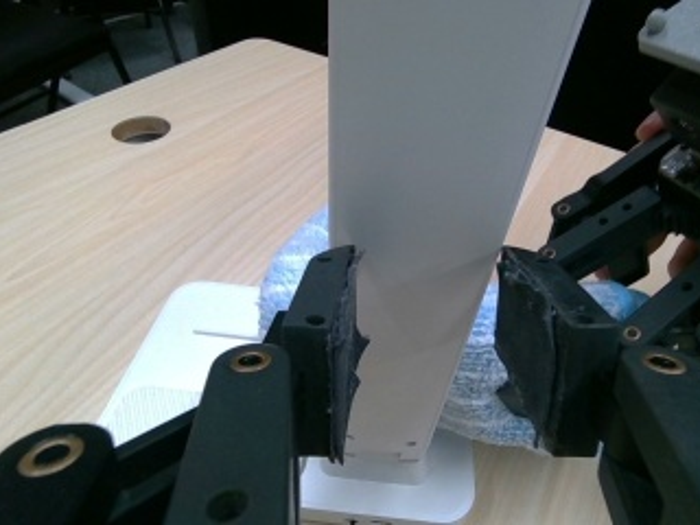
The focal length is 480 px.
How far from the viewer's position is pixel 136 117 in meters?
0.460

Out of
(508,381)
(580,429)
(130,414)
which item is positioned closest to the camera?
(580,429)

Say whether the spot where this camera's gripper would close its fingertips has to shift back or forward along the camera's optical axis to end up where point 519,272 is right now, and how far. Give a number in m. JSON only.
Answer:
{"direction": "back", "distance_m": 0.022}

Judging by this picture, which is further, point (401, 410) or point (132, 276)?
point (132, 276)

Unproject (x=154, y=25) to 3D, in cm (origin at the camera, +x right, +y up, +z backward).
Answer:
(-88.6, 108.4, -223.6)

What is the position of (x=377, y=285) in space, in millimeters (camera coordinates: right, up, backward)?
(7, -6, -118)

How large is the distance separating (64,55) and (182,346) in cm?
112.1

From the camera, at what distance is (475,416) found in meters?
0.168

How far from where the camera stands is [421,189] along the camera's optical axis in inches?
3.71

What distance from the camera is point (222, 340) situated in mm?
276

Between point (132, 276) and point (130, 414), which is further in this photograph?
point (132, 276)

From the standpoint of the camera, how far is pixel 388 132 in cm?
8.8

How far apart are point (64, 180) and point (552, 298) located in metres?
0.402

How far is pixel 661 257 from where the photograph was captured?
1.097 feet

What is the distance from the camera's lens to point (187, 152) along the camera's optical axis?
0.419 metres

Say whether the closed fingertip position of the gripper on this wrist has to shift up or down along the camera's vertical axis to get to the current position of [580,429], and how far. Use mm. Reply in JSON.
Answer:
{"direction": "down", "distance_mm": 20}

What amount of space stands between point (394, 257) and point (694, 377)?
6.3 centimetres

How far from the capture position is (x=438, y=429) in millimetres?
228

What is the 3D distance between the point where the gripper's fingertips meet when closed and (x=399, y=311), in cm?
1.6

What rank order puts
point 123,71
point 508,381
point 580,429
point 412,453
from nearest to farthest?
point 580,429
point 508,381
point 412,453
point 123,71

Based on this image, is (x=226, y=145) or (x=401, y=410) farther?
(x=226, y=145)

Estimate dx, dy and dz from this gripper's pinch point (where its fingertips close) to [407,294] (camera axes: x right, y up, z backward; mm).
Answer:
(-4, 0, -7)

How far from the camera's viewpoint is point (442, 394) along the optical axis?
16.2cm

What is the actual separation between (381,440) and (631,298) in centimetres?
10.7

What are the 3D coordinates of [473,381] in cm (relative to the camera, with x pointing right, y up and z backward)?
(4.3, -4.1, -16.1)

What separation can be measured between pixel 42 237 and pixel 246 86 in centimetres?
26.6

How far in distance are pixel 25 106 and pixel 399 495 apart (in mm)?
1696
